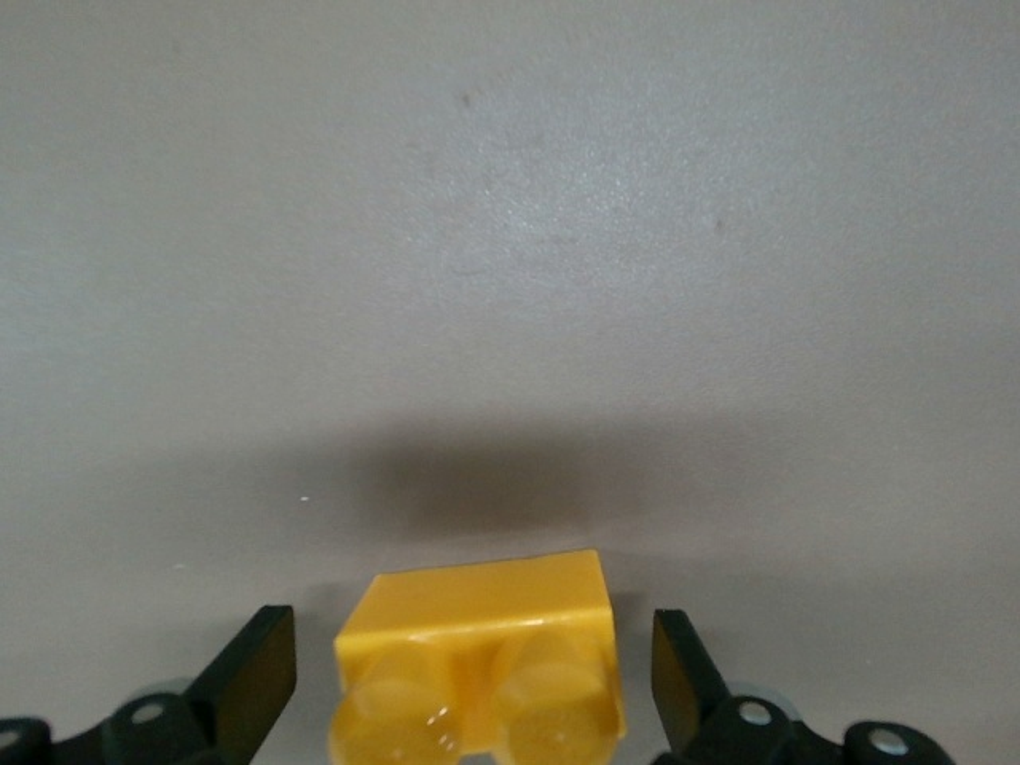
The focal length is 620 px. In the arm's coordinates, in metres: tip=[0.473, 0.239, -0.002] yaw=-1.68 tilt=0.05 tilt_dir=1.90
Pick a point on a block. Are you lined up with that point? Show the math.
Block: at (478, 662)
Spot straight below the gripper: (476, 623)
Gap right in the picture ≈ 0.003 m
Gap up in the picture ≈ 0.006 m, ignoring height (the point only appears below the landing spot because of the viewpoint)
Picture right, in the arm's axes = (cos(yaw), sin(yaw)) = (cos(-1.68), sin(-1.68)) = (-0.109, -0.994)
Picture up, in the arm's axes = (-sin(yaw), cos(yaw)) = (0.994, -0.109)
Move = gap right × picture right + gap up × picture up = 0.003 × (-0.109, -0.994) + 0.006 × (0.994, -0.109) = (0.006, -0.004) m
Target = tip + move = (0.473, 0.239) + (0.006, -0.004) = (0.479, 0.235) m
Length of the move = √(0.006² + (-0.004)²) = 0.007 m
Lined up (within 0.02 m)? 0.007 < 0.02, so yes
